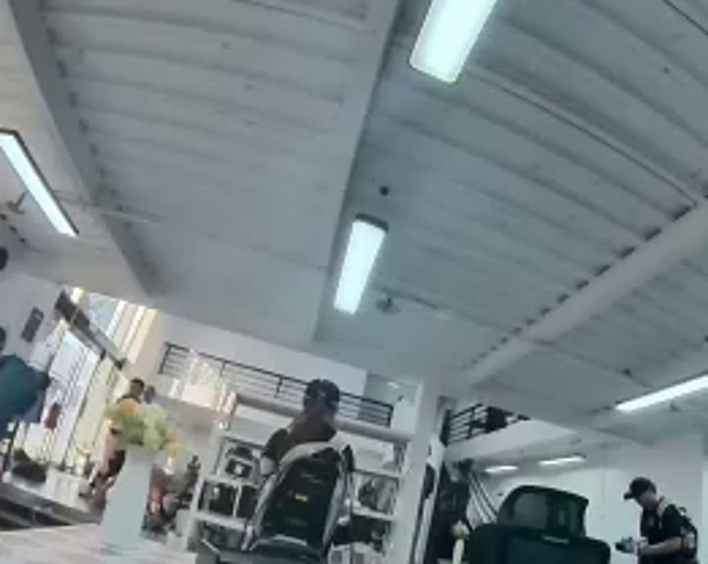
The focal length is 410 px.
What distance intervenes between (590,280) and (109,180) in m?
3.886

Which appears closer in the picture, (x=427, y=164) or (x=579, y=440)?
(x=427, y=164)

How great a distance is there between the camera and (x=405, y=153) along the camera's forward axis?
2.434 metres

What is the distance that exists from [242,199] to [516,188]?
1954 millimetres

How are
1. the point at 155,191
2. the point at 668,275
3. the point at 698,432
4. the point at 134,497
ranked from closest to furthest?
the point at 134,497, the point at 668,275, the point at 155,191, the point at 698,432

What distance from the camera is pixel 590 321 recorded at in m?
3.210

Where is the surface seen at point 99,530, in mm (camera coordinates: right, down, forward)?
(-683, 581, 861)

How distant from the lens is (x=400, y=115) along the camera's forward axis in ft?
7.333

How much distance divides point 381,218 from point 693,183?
1983 mm

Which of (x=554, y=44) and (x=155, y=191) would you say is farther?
(x=155, y=191)

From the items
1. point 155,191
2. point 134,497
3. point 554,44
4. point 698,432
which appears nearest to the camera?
point 134,497

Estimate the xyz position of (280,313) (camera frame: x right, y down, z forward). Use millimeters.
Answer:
(-822, 334, 4657)

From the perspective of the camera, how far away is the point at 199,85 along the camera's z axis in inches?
93.80

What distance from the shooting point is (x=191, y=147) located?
2.834 metres

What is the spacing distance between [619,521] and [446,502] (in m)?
2.457

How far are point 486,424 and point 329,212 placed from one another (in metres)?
3.851

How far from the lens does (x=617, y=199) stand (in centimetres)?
216.6

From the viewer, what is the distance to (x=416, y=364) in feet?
15.674

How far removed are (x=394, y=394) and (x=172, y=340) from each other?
3.593 metres

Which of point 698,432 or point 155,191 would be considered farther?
point 698,432

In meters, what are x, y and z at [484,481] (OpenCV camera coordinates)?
(1.824, 2.807, 5.125)

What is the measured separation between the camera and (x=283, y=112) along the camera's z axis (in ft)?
7.931

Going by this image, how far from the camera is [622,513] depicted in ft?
13.245
